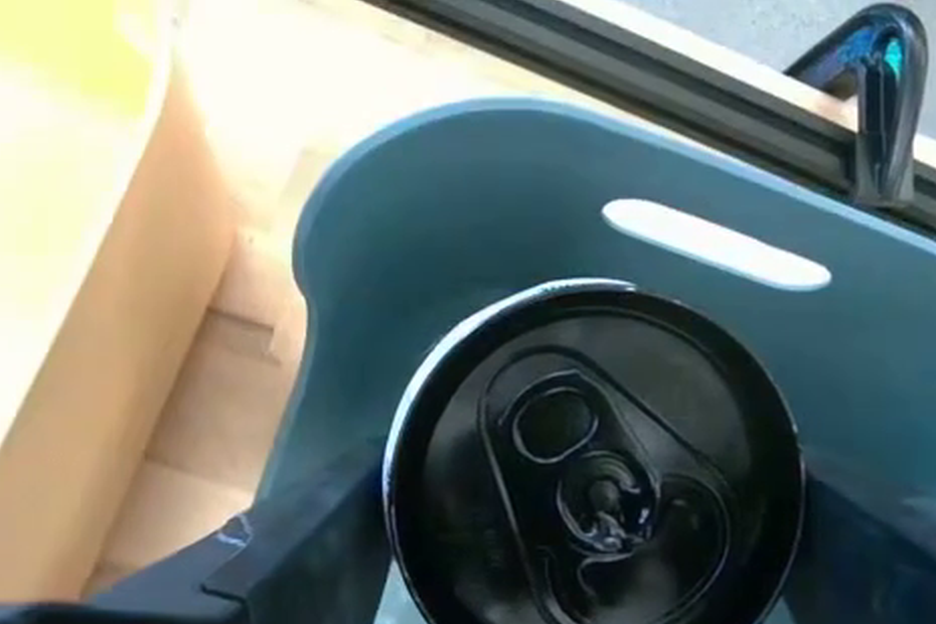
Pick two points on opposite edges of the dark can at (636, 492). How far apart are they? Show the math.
Actual span ≈ 5.7 cm
Edges: (383, 492), (802, 492)
Span in the image = 802 - 383 = 419 px
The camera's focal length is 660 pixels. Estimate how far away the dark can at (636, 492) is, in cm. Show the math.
Distance from the camera = focal length · actual span / span in the image = 660 · 5.7 / 419 = 9.0 cm
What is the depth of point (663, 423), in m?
0.09
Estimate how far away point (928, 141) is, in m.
0.26
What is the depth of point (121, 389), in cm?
15.6
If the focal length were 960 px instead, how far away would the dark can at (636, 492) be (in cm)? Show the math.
Distance from the camera = focal length · actual span / span in the image = 960 · 5.7 / 419 = 13.1 cm
